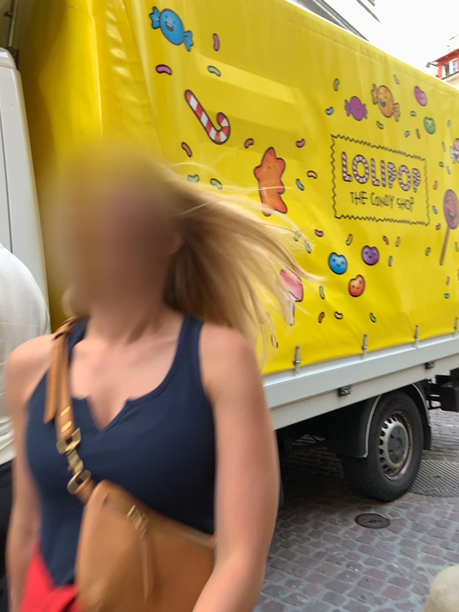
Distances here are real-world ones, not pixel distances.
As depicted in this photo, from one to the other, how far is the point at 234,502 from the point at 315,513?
101 inches

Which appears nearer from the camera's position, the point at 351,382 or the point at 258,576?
the point at 258,576

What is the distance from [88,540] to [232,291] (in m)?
0.40

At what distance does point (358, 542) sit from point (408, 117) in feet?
8.41

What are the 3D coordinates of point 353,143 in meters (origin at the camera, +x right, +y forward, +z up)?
(0.69, 2.83, 0.89)

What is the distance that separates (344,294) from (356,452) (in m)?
0.97

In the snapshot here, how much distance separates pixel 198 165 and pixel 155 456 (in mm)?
1615

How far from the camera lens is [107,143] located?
1.79 meters

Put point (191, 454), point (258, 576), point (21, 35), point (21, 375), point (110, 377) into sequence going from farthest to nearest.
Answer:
point (21, 35) > point (21, 375) > point (110, 377) > point (191, 454) > point (258, 576)

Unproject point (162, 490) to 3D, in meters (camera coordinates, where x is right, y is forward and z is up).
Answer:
(-0.09, 0.67, -0.25)

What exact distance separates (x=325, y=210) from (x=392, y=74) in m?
1.14

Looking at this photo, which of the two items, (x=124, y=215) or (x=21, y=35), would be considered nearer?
(x=124, y=215)

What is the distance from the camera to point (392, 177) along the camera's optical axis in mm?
3092

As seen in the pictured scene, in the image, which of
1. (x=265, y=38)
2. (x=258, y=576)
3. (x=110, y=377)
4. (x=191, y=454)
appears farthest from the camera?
(x=265, y=38)

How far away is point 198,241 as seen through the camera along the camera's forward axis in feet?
2.56

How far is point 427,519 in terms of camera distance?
2.90 metres

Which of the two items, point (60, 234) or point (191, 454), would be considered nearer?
point (191, 454)

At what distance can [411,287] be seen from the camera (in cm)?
323

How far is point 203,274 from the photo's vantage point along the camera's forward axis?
0.80m

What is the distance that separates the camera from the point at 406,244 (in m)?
3.19

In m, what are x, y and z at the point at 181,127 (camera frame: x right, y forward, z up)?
(-0.19, 2.02, 0.70)

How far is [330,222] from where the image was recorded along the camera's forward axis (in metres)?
2.67

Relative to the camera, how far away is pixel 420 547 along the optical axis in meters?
2.58
